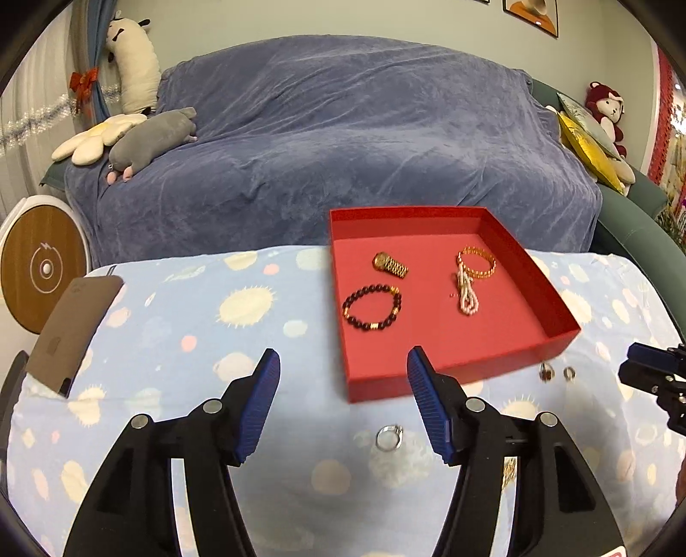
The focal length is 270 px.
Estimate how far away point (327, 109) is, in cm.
87.7
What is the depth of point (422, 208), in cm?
35.0
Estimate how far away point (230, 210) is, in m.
0.72
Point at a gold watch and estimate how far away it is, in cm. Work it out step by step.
Location: (389, 263)
Endpoints: (373, 257), (406, 274)
Apparent span = √((406 − 373)² + (274 − 257)²) = 37 px
Real span ≈ 4.6 cm
Depth = focal length × real span / apparent span = 270 × 4.6 / 37 = 33.6 cm
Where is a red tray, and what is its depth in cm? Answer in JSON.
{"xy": [552, 342], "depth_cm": 18.5}
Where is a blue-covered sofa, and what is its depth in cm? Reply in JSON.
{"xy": [343, 142], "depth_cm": 73.3}
